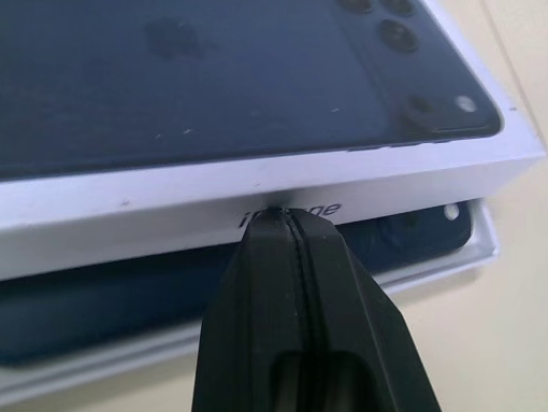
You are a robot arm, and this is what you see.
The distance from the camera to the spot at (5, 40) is 0.079 m.
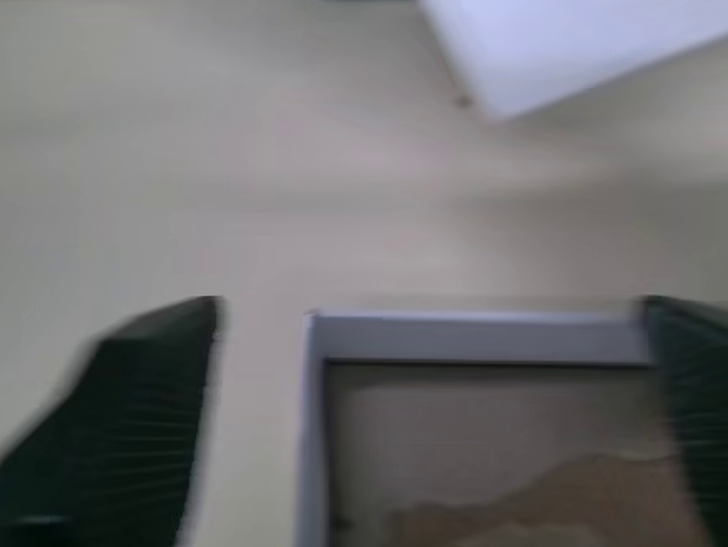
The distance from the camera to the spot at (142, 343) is 0.076 m.
